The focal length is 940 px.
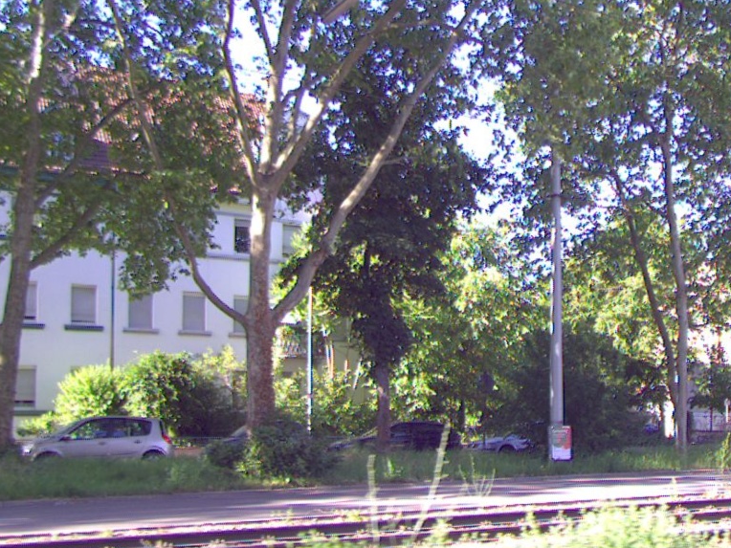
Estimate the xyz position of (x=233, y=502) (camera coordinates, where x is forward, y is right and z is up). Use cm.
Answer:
(1433, -200, -335)

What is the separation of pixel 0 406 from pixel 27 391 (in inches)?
631

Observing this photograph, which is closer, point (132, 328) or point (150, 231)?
point (150, 231)

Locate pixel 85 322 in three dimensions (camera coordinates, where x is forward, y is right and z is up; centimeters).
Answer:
(3956, -1129, -199)

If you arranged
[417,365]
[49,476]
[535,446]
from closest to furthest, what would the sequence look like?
[49,476], [535,446], [417,365]

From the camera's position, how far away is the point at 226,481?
63.3ft

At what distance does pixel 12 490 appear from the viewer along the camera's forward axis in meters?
17.6

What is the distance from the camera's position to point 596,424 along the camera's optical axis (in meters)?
28.4

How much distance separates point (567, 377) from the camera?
2689 centimetres

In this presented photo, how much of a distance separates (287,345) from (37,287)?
33.8ft

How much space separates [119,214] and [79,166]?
5.34 metres

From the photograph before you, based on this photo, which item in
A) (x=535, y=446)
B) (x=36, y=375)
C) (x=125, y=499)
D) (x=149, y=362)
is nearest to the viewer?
(x=125, y=499)

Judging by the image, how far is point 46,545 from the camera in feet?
33.9

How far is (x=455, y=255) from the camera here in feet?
141

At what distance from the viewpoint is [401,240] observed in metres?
26.6

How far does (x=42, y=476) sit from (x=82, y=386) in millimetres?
19076

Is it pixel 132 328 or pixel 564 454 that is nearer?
pixel 564 454

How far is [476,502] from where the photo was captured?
551 inches

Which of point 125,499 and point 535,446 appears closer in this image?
point 125,499

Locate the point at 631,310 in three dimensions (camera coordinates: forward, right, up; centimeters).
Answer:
(5409, 1561, -201)

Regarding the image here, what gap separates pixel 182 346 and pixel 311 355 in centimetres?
586

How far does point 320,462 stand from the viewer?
68.2ft

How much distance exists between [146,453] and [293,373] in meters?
21.0
